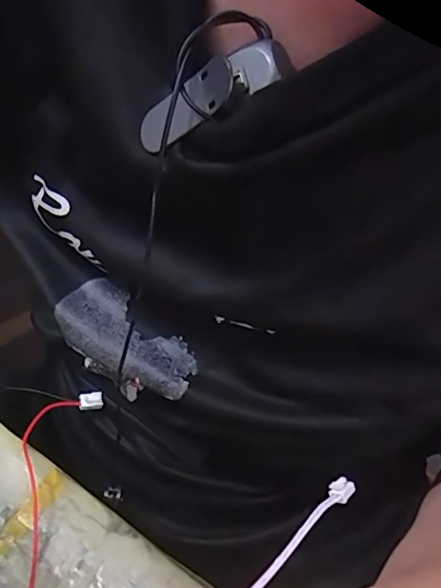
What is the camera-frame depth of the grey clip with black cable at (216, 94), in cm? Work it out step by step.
Opposite edges: (139, 136), (284, 49)
Physical size parallel to the image plane: about 5.6 cm
Size in pixels = sqrt((284 - 139)^2 + (136 - 49)^2) = 169 px
Focal length: about 530 px
Depth = focal length * physical size / size in pixels = 530 * 5.6 / 169 = 17.6 cm
